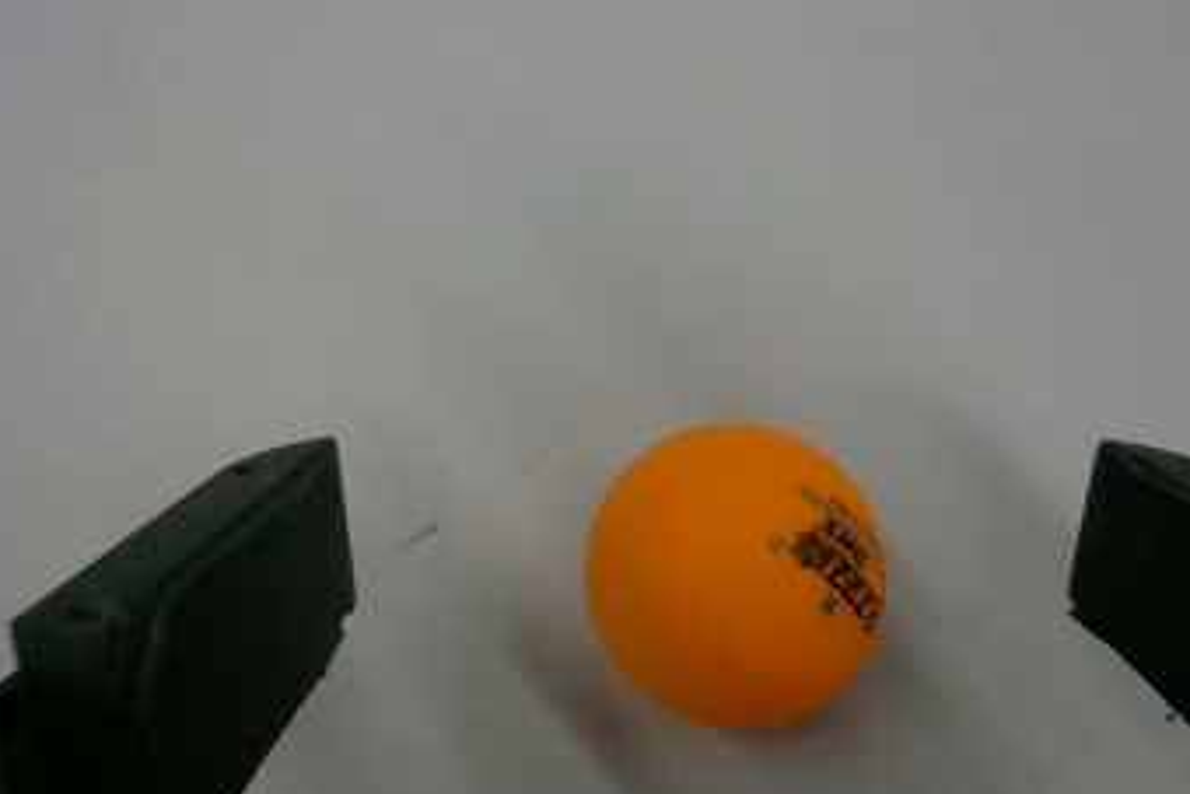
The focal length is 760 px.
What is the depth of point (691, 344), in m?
0.138
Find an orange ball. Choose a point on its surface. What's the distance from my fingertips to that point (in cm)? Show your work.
Where the fingertips would meet: at (706, 462), depth ≈ 11.2 cm
Orange ball: at (736, 547), depth ≈ 8.6 cm
Forward = object depth − fingertip depth = 8.6 − 11.2 = -2.6 cm
Right of the fingertips ≈ 0.1 cm
Down from the fingertips ≈ 0.8 cm
Distance = √(forward² + right² + down²) = √((-2.6)² + 0.1² + 0.8²) = 2.7 cm
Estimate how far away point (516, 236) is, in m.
0.144
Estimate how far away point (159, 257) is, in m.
0.137
